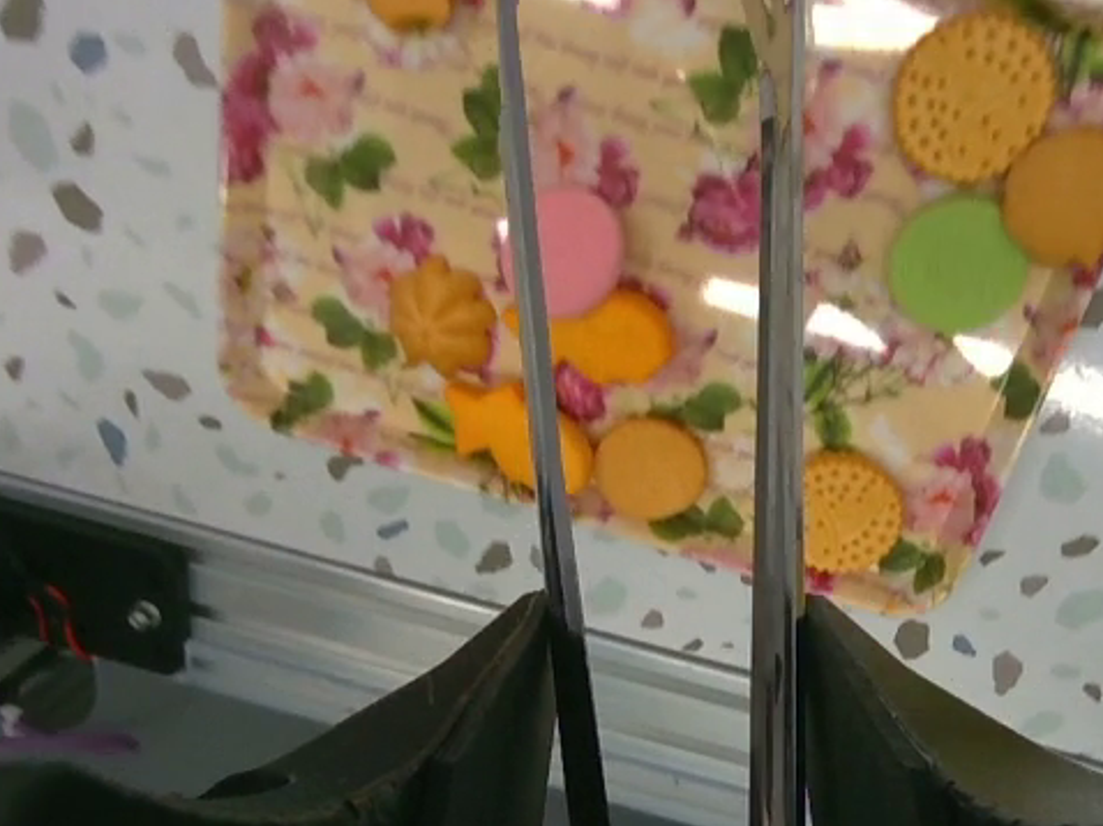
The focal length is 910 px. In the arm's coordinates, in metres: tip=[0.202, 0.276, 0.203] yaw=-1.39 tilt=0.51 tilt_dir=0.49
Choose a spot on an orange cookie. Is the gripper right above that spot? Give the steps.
Orange cookie: pixel (977, 84)
Where the gripper would land: (775, 352)
Error right in the picture ≈ 0.059 m
Error up in the picture ≈ 0.087 m
Picture right, in the arm's axes = (cos(yaw), sin(yaw)) = (cos(-1.39), sin(-1.39)) = (0.180, -0.984)
Picture up, in the arm's axes = (-sin(yaw), cos(yaw)) = (0.984, 0.180)
Move = error right × picture right + error up × picture up = 0.059 × (0.180, -0.984) + 0.087 × (0.984, 0.180) = (0.096, -0.042) m
Goal = tip + move = (0.202, 0.276) + (0.096, -0.042) = (0.298, 0.234) m
Distance to move = √(0.096² + (-0.042)²) = 0.105 m
Lined up (within 0.02 m)? 0.105 ≥ 0.02, so no
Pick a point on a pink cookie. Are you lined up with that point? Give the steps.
Pink cookie: pixel (582, 245)
Where the gripper would land: (775, 352)
Error right in the picture ≈ -0.064 m
Error up in the picture ≈ 0.039 m
Picture right, in the arm's axes = (cos(yaw), sin(yaw)) = (cos(-1.39), sin(-1.39)) = (0.180, -0.984)
Picture up, in the arm's axes = (-sin(yaw), cos(yaw)) = (0.984, 0.180)
Move = error right × picture right + error up × picture up = -0.064 × (0.180, -0.984) + 0.039 × (0.984, 0.180) = (0.027, 0.070) m
Goal = tip + move = (0.202, 0.276) + (0.027, 0.070) = (0.229, 0.346) m
Distance to move = √(0.027² + 0.070²) = 0.075 m
Lined up (within 0.02 m)? 0.075 ≥ 0.02, so no
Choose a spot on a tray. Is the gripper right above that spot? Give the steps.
Tray: pixel (361, 169)
Where the gripper would land: (775, 352)
Error right in the picture ≈ -0.148 m
Error up in the picture ≈ 0.063 m
Picture right, in the arm's axes = (cos(yaw), sin(yaw)) = (cos(-1.39), sin(-1.39)) = (0.180, -0.984)
Picture up, in the arm's axes = (-sin(yaw), cos(yaw)) = (0.984, 0.180)
Move = error right × picture right + error up × picture up = -0.148 × (0.180, -0.984) + 0.063 × (0.984, 0.180) = (0.035, 0.157) m
Goal = tip + move = (0.202, 0.276) + (0.035, 0.157) = (0.237, 0.433) m
Distance to move = √(0.035² + 0.157²) = 0.161 m
Lined up (within 0.02 m)? 0.161 ≥ 0.02, so no
